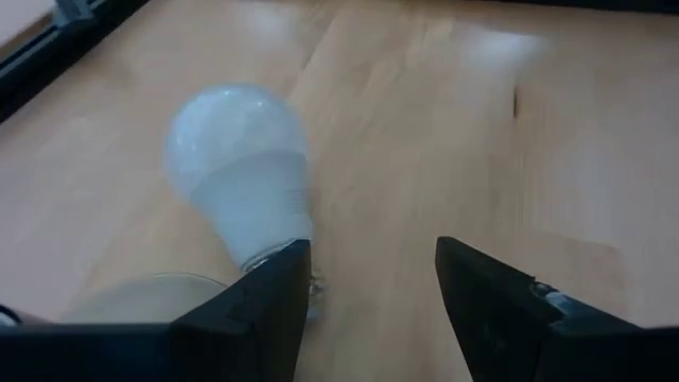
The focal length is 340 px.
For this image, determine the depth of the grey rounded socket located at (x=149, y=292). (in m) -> 0.139 meters
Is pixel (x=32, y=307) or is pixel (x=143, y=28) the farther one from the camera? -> pixel (x=143, y=28)
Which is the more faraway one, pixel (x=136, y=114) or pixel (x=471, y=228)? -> pixel (x=136, y=114)
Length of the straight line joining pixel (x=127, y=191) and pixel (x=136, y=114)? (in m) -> 0.058 meters
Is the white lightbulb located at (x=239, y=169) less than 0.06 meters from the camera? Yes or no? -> no
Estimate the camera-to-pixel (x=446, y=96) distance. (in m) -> 0.192 meters
